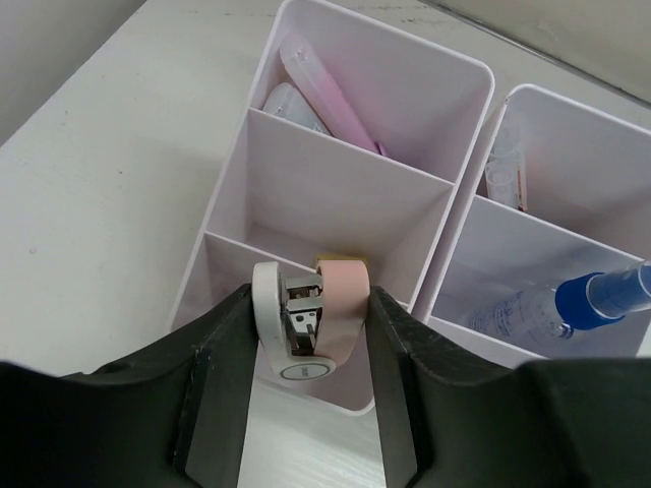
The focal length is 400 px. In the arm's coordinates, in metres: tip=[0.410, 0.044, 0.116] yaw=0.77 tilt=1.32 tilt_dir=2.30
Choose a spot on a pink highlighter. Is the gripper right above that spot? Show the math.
Pink highlighter: pixel (326, 98)
Going straight down, the gripper lands at: (312, 293)
Offset right in the picture ≈ 0.004 m
Offset up in the picture ≈ 0.095 m
Picture right, in the arm's axes = (cos(yaw), sin(yaw)) = (cos(0.77), sin(0.77)) = (0.718, 0.696)
Picture up, in the arm's axes = (-sin(yaw), cos(yaw)) = (-0.696, 0.718)
Move = offset right × picture right + offset up × picture up = 0.004 × (0.718, 0.696) + 0.095 × (-0.696, 0.718) = (-0.063, 0.071) m
New position = tip + move = (0.410, 0.044) + (-0.063, 0.071) = (0.347, 0.115) m
Length of the move = √((-0.063)² + 0.071²) = 0.095 m
Lined up (within 0.02 m)? 0.095 ≥ 0.02, so no
